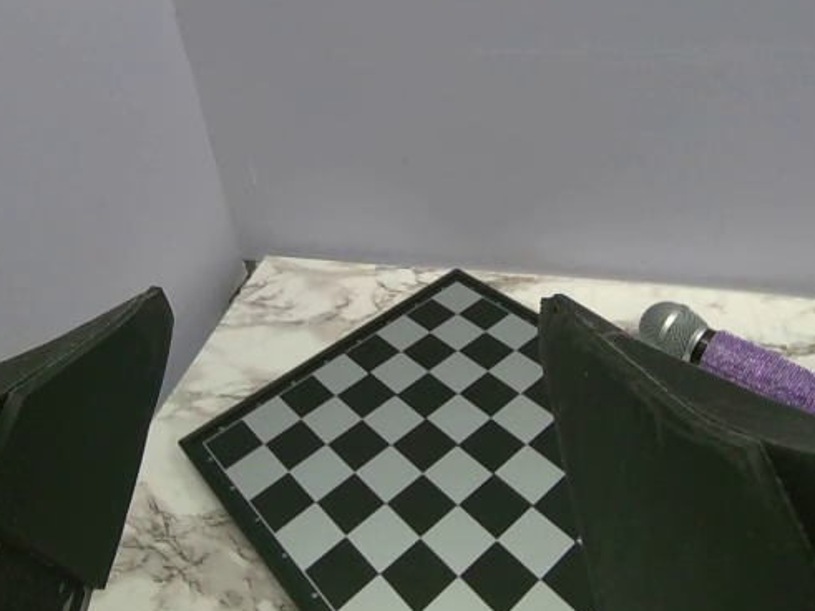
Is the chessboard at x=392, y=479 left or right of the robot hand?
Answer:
Right.
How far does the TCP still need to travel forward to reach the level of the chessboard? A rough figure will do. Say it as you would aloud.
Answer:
Eight centimetres.
